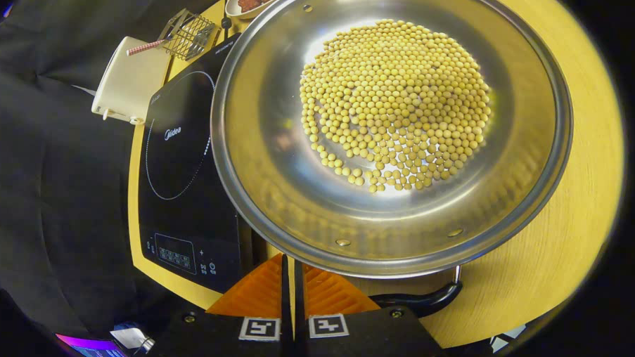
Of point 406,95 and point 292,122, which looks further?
point 292,122

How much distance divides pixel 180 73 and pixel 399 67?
1.085ft

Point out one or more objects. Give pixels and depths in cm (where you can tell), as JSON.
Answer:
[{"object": "induction cooktop", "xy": [177, 185], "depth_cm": 25.0}, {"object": "pot", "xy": [283, 185]}]

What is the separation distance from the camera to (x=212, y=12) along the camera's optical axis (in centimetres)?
38.2

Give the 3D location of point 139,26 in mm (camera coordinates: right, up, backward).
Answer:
(-491, 496, -343)

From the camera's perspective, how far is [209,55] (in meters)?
0.247

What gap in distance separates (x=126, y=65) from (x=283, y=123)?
1.427 feet

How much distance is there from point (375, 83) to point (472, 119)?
0.088 metres

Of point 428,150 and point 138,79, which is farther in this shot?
point 138,79

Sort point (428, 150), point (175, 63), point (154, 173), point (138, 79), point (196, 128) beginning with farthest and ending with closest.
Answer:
point (175, 63) > point (138, 79) > point (154, 173) > point (196, 128) > point (428, 150)

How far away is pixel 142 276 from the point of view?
2.378 ft

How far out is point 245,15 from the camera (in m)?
0.264

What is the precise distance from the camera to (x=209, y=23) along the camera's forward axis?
316 mm

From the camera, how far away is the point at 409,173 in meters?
0.159

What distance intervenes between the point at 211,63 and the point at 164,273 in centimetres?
46.2

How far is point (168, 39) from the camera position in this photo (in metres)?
0.250

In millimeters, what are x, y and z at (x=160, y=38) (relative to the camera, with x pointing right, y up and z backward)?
(-289, 305, -271)

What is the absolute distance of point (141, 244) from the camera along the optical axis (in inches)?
11.98
